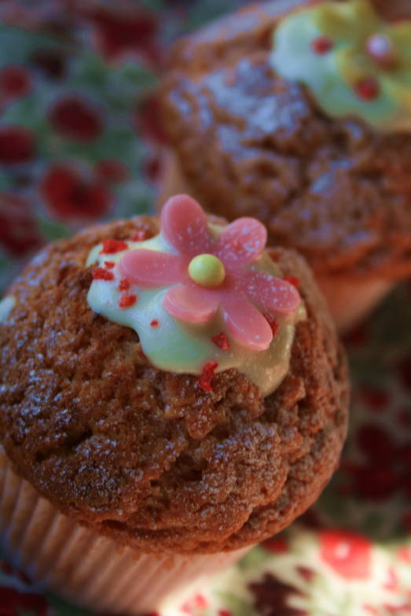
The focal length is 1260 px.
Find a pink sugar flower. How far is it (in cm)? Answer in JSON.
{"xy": [212, 273], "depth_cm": 23.1}
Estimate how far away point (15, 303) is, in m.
0.24
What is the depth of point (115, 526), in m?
0.23
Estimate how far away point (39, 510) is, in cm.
23.8
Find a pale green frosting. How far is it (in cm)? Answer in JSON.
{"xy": [191, 337], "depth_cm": 22.7}
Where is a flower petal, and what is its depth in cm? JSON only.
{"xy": [151, 268], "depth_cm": 23.4}
